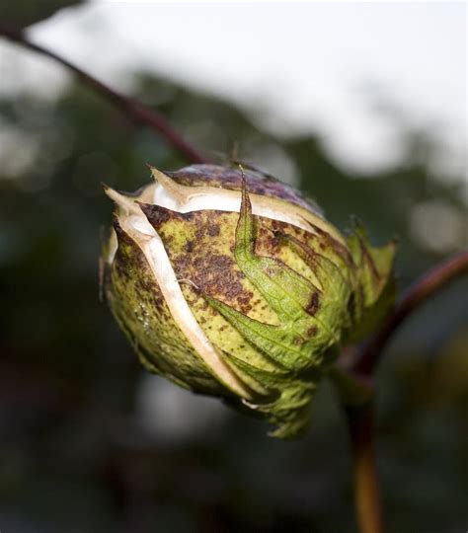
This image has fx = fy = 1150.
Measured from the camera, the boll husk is 17.3 centimeters away.
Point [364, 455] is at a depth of 20.5 centimeters.
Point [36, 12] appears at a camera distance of 22.9 centimeters.
